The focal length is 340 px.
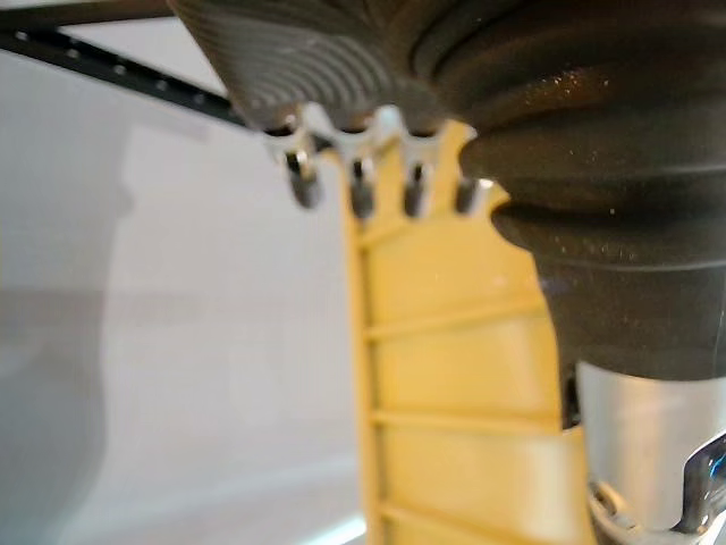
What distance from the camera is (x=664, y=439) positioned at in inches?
3.59

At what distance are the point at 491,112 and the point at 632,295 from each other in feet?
0.174

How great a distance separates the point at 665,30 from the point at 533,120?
0.019 meters

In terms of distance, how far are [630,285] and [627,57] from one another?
0.163ft

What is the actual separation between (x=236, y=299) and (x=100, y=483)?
39.2 cm

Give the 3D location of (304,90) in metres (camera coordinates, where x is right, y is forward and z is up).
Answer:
(-0.019, 0.094, 0.052)

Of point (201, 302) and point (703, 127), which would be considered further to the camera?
point (201, 302)

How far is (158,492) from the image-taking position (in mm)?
631

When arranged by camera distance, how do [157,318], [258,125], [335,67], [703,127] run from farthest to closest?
[157,318]
[258,125]
[335,67]
[703,127]

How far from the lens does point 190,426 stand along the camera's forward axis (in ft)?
2.220

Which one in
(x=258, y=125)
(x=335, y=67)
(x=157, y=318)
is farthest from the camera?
(x=157, y=318)

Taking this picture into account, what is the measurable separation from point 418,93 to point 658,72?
51 mm

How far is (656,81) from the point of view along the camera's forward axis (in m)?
0.047

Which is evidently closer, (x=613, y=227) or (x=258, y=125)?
(x=613, y=227)

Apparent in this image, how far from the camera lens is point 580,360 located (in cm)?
8.9

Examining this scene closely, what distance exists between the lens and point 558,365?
98mm

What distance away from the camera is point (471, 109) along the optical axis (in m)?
0.064

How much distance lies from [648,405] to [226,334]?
0.769 m

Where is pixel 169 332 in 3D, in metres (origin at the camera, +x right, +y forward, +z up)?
(-0.406, 0.685, -0.098)

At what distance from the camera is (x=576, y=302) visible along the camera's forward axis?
8.3 centimetres

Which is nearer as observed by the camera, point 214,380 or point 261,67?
point 261,67

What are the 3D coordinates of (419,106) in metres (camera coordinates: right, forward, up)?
(0.012, 0.091, 0.046)

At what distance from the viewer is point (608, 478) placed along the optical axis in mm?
95
